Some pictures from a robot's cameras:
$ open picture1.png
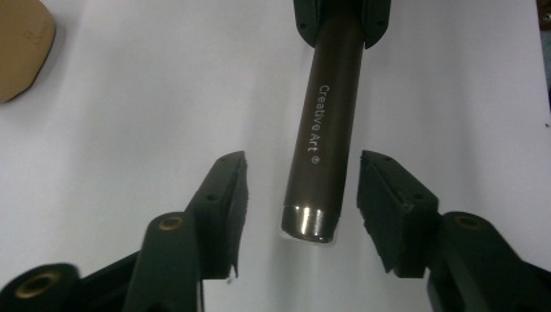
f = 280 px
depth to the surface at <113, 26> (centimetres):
19.4
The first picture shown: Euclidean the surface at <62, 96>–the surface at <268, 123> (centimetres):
13.7
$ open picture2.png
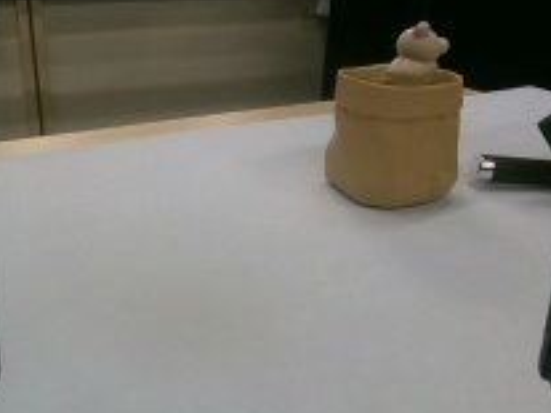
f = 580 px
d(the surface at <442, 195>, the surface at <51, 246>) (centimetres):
24.9
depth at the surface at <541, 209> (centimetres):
39.6
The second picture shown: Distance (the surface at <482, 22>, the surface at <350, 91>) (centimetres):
98.7
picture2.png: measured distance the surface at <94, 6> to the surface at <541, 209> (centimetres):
131.7
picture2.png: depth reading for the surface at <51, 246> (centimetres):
30.0
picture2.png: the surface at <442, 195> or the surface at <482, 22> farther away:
surface at <482, 22>
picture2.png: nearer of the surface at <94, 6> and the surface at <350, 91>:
surface at <350, 91>
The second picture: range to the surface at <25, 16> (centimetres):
134.3
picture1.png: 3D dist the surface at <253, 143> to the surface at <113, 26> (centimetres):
13.4
